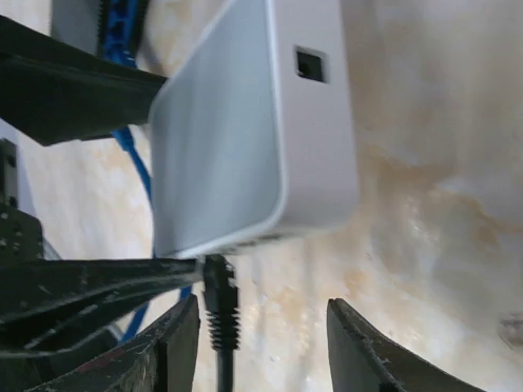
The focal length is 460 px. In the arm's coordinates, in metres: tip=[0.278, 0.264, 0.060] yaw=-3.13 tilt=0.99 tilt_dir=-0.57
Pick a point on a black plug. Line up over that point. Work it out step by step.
Black plug: pixel (220, 292)
Going straight down, the gripper lands at: (360, 271)
Offset right in the image ≈ -0.016 m
Offset up in the image ≈ 0.002 m
Image right, in the arm's axes = (cos(yaw), sin(yaw)) = (cos(-3.13), sin(-3.13)) = (-1.000, -0.012)
Image up, in the arm's axes = (-sin(yaw), cos(yaw)) = (0.012, -1.000)
Move = offset right × image right + offset up × image up = -0.016 × (-1.000, -0.012) + 0.002 × (0.012, -1.000) = (0.016, -0.002) m
New position = tip + move = (0.278, 0.264) + (0.016, -0.002) = (0.294, 0.262) m
Distance to move = √(0.016² + (-0.002)²) = 0.016 m
Lined up already (within 0.02 m)? 0.016 < 0.02, so yes
